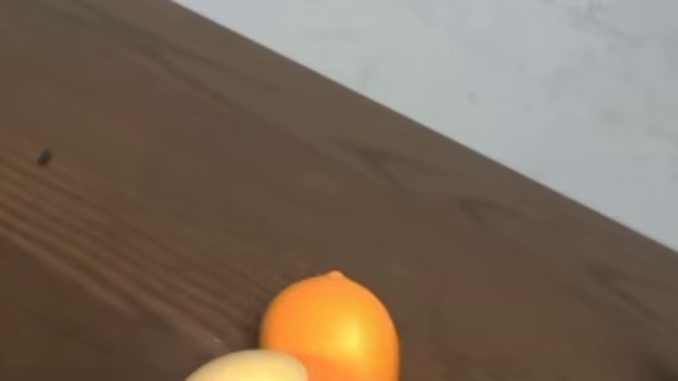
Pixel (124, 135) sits 441 millimeters from the camera.
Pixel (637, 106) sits 582 millimeters from the camera.
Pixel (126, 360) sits 306 millimeters from the camera.
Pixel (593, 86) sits 582 millimeters from the camera.
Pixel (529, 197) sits 601 millimeters from the camera.
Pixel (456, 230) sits 512 millimeters from the camera.
